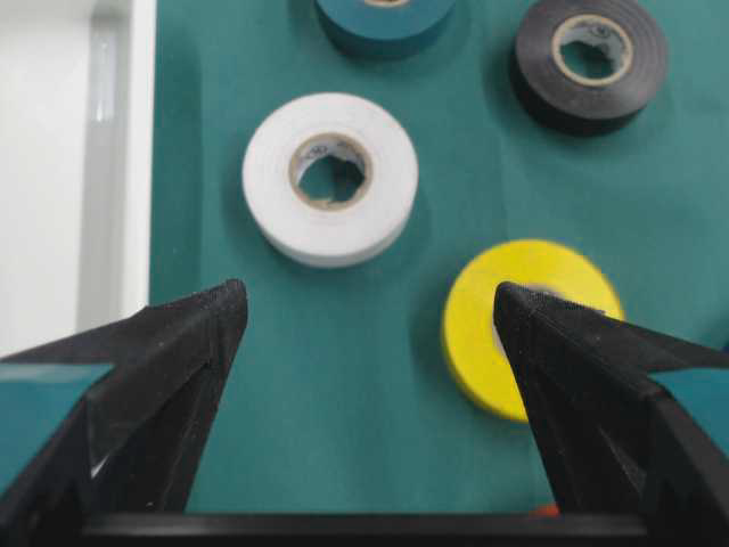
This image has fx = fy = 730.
From the lens, point (532, 83) is about 32.8cm away.
Taking point (584, 315) as the reference, point (46, 94) is farther away by 20.6cm.
The Euclidean distance from point (46, 94) to point (435, 303) measures 20.5cm.
The segment joining point (584, 315) and point (112, 92) has a length of 27.9cm.
Point (92, 425) is at a depth of 9.5cm.
Seen from the camera, point (112, 92) lies at a depth of 34.3cm.
Point (111, 177) lies at roughly 33.1cm from the camera.
